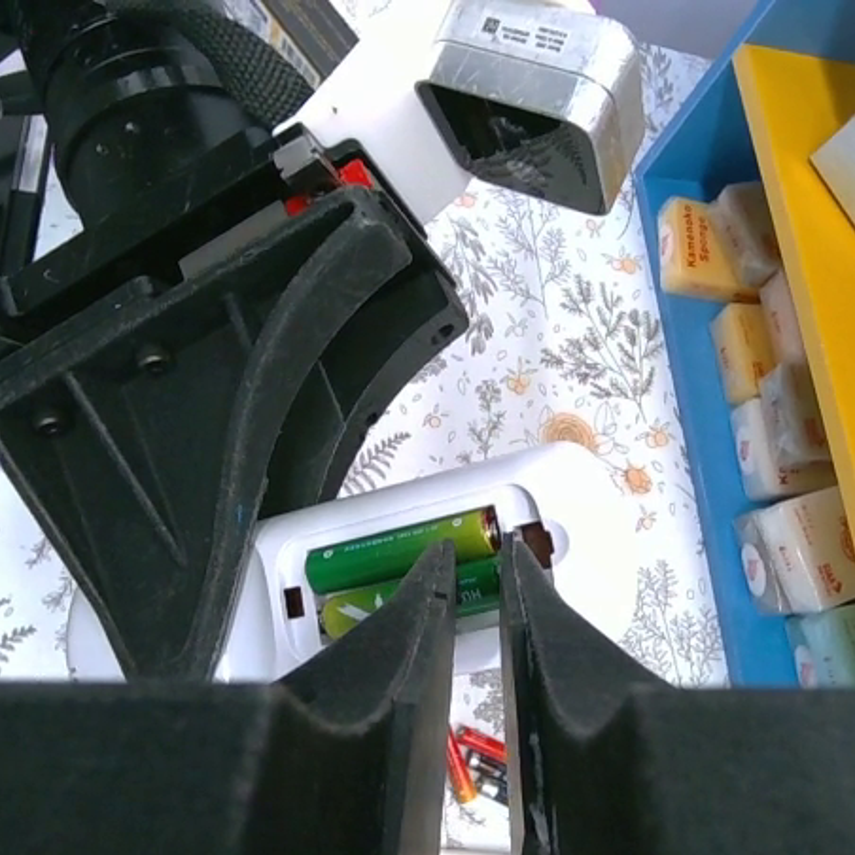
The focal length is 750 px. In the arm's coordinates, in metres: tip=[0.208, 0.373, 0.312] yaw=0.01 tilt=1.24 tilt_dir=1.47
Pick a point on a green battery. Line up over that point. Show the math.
Green battery: at (373, 558)
Where the gripper would land: (475, 559)
Error right in the image ~ -0.018 m
Error up in the image ~ 0.002 m
Image right, in the arm's axes = (cos(yaw), sin(yaw)) = (cos(0.01), sin(0.01)) = (1.000, 0.010)
Image up, in the arm's axes = (-sin(yaw), cos(yaw)) = (-0.010, 1.000)
Move = error right * image right + error up * image up = -0.018 * (1.000, 0.010) + 0.002 * (-0.010, 1.000) = (-0.018, 0.002) m
New position = tip + move = (0.208, 0.373) + (-0.018, 0.002) = (0.190, 0.375) m
Length of the move = sqrt((-0.018)**2 + 0.002**2) = 0.018 m
Lined up to begin with (within 0.02 m)? 0.018 < 0.02, so yes
